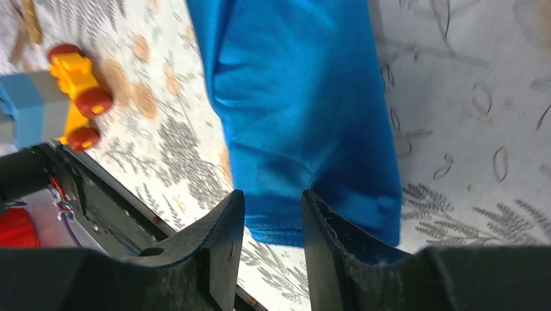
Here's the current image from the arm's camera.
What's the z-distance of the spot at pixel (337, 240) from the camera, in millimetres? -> 83 mm, roughly.
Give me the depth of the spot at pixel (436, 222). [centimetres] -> It's 13 cm away.
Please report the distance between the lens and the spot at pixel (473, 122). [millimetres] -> It's about 108 mm away.
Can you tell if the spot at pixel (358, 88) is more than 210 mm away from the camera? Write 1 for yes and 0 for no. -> 0
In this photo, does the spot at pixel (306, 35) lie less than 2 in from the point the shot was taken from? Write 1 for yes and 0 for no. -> 0
